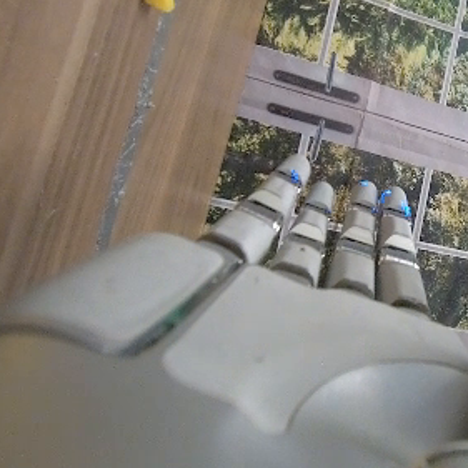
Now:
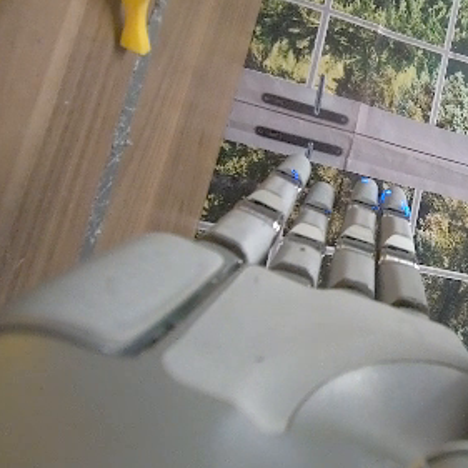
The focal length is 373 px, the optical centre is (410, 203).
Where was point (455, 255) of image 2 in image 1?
[465, 235]
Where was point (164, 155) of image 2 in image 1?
[181, 124]
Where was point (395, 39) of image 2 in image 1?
[406, 17]
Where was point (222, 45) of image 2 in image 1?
[234, 21]
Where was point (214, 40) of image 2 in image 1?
[229, 11]
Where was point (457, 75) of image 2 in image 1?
[467, 54]
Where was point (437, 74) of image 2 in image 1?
[447, 52]
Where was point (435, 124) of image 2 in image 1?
[445, 103]
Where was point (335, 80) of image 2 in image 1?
[346, 58]
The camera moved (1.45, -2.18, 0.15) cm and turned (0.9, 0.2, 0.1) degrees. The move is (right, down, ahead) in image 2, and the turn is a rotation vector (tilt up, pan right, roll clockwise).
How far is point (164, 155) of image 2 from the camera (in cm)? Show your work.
Match in image 1: (181, 124)
Lens distortion: small, but non-square pixels can throw off triangulation
Depth ≈ 35.4 cm
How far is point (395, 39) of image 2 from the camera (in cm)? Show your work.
Match in image 1: (406, 17)
Lens distortion: small, but non-square pixels can throw off triangulation
Depth ≈ 59.7 cm
